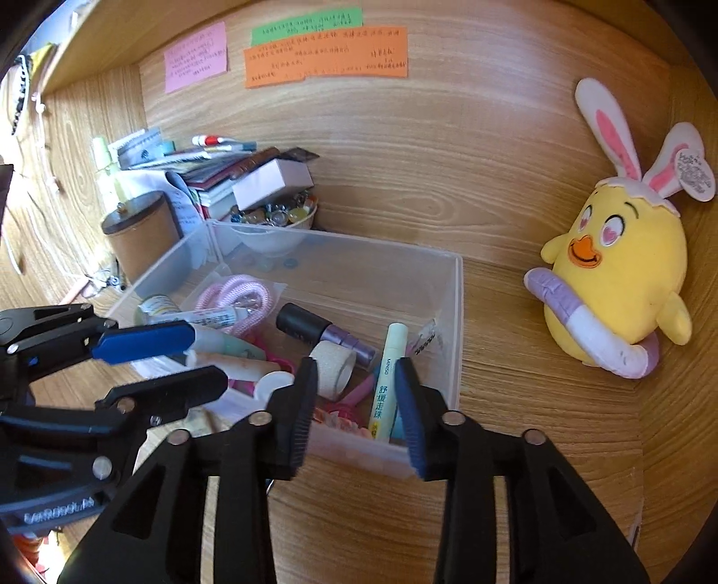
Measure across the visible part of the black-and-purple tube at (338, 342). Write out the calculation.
Actual span ≈ 8.7 cm
Edge pixels: (278, 313), (374, 359)
Span in pixels = √((374 − 278)² + (359 − 313)²) = 106 px
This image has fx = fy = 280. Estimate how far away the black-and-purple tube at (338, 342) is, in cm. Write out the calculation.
Depth = focal length × actual span ÷ span in pixels = 280 × 8.7 ÷ 106 = 23.0 cm
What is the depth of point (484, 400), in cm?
19.3
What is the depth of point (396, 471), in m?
0.142
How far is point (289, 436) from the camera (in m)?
0.073
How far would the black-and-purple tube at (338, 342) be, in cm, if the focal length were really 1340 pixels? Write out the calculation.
Depth = focal length × actual span ÷ span in pixels = 1340 × 8.7 ÷ 106 = 110.0 cm
